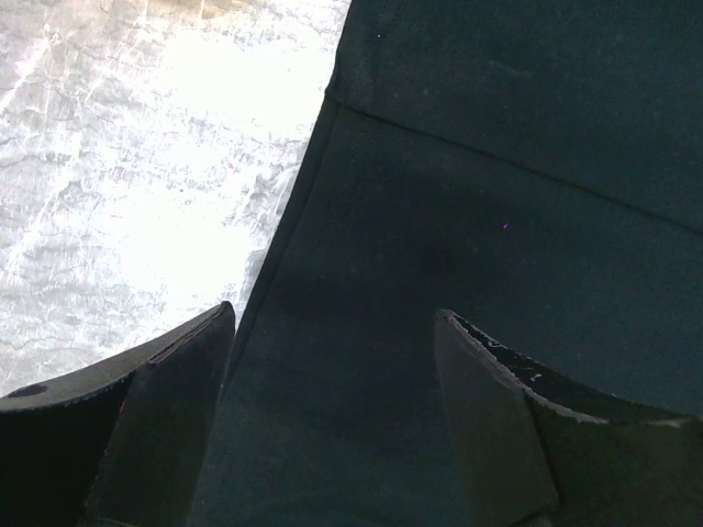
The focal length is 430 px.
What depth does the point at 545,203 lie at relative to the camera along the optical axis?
0.207 m

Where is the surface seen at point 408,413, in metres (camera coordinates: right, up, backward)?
(0.032, -0.080, -0.233)

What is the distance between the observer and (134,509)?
85mm

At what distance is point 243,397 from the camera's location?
0.225 m

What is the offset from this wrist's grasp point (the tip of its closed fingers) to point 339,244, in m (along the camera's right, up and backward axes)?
(0.001, 0.028, -0.058)

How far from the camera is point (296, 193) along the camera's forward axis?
0.657ft

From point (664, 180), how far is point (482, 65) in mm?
107

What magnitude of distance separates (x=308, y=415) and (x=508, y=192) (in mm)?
153

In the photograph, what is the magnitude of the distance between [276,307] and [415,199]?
0.086 m

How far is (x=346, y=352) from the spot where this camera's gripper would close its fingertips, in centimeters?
7.7

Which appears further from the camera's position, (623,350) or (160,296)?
(623,350)

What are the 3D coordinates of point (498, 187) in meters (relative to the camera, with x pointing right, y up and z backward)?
(0.071, 0.038, -0.204)

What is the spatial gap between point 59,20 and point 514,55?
194mm

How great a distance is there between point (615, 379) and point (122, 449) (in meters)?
0.247

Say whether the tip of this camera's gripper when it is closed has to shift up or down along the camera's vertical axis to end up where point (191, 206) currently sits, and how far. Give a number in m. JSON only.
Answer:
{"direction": "up", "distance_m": 0.045}

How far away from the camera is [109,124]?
18.8 cm

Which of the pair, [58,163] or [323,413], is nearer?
[58,163]

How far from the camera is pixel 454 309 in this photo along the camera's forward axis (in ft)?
0.718

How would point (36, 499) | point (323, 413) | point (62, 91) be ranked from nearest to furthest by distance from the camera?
1. point (36, 499)
2. point (62, 91)
3. point (323, 413)

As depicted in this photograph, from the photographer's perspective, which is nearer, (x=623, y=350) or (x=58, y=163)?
(x=58, y=163)

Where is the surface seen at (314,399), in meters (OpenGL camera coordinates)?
(-0.019, -0.070, -0.227)

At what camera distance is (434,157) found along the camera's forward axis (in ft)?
0.654

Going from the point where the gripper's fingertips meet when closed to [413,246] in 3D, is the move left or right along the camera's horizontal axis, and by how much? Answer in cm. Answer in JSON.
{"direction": "right", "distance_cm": 3.7}

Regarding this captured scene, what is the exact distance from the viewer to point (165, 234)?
0.661ft

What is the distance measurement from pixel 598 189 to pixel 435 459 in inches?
6.57

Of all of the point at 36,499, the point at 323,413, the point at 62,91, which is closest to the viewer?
the point at 36,499

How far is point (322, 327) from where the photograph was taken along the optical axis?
0.217 m
